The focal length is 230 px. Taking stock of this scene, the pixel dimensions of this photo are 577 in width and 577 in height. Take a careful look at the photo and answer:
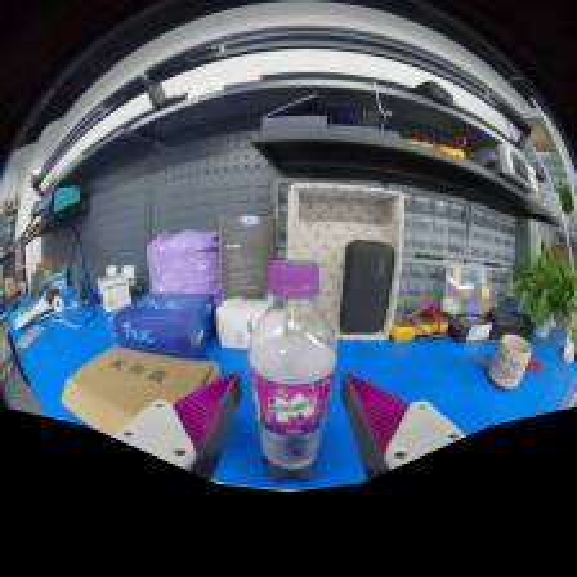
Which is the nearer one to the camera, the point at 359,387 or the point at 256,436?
the point at 359,387

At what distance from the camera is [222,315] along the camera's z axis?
1.510ft

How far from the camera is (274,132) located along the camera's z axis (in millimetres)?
367

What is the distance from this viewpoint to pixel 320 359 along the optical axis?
0.416 ft

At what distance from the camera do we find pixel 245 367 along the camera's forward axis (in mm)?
410

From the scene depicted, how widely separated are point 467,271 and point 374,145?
422 mm

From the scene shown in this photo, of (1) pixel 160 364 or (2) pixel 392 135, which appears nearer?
(1) pixel 160 364

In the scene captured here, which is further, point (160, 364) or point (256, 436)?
point (160, 364)

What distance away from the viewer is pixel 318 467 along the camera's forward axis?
200mm

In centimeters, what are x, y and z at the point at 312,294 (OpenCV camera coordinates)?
(1.4, 0.4, 13.0)

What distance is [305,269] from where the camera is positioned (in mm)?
124

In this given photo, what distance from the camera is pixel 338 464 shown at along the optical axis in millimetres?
201

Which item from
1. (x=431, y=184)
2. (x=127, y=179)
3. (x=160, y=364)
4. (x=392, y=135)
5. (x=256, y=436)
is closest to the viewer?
(x=256, y=436)

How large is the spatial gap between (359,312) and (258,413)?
39.0 cm

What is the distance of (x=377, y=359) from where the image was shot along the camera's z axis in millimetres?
426

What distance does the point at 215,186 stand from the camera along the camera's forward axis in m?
0.692

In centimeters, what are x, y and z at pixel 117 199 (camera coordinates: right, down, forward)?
(-79.1, -40.5, 74.1)

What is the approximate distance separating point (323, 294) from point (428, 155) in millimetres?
424

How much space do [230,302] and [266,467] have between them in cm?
37.2

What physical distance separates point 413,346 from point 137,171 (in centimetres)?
116.1

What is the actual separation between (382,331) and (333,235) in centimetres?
26.0

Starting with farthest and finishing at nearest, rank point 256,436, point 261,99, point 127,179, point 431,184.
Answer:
point 127,179
point 431,184
point 261,99
point 256,436

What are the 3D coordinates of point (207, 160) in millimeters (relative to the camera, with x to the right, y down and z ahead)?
(-289, -448, 668)
